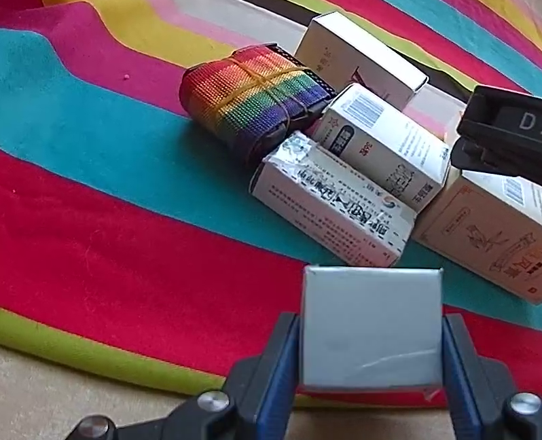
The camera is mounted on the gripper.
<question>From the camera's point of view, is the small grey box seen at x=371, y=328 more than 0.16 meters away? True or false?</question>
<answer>False</answer>
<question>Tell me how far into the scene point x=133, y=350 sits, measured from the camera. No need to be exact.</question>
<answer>Approx. 0.13 meters</answer>
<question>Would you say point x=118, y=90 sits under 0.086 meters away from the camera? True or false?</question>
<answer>False</answer>
